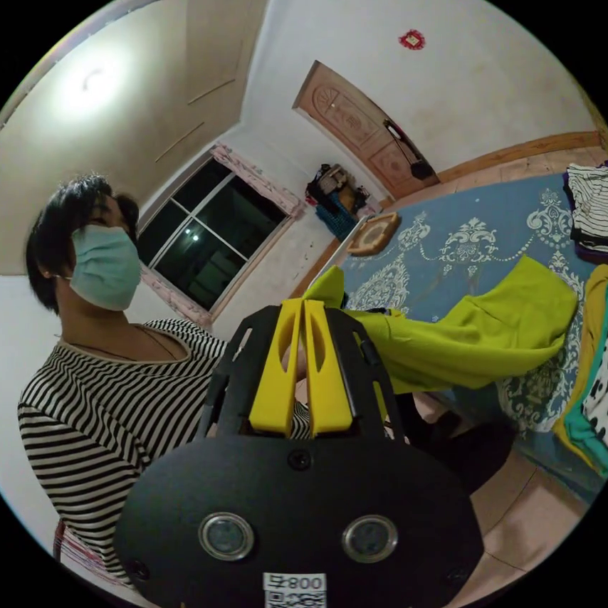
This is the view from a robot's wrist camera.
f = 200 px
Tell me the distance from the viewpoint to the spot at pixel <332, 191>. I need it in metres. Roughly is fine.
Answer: 3.7 meters
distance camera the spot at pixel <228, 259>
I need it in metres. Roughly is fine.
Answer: 4.4 meters
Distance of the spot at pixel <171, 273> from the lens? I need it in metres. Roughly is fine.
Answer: 4.1 meters
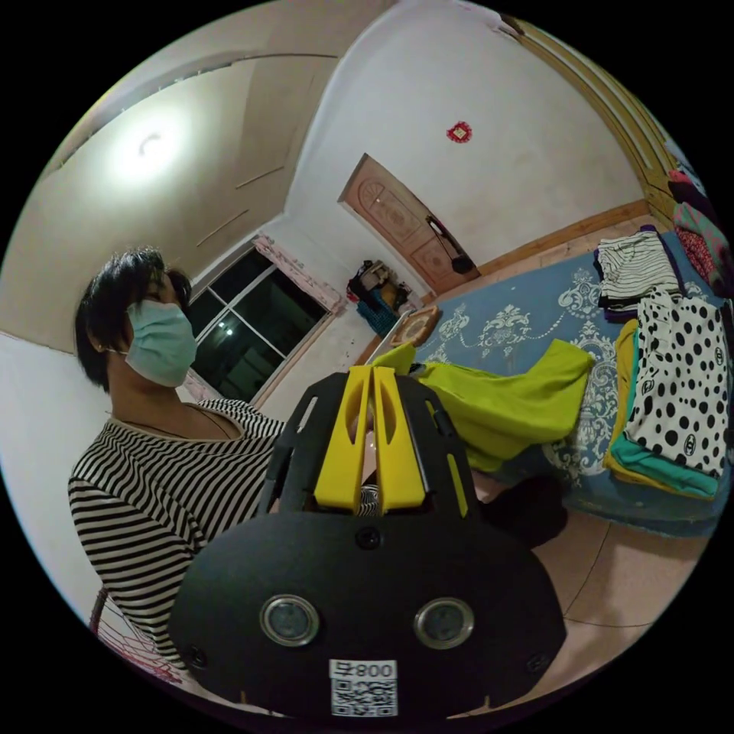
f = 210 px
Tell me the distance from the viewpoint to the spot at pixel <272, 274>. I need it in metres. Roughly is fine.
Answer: 4.4 meters
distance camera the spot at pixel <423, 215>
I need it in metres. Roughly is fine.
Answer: 3.0 meters
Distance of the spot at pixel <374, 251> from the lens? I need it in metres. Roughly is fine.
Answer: 4.1 meters
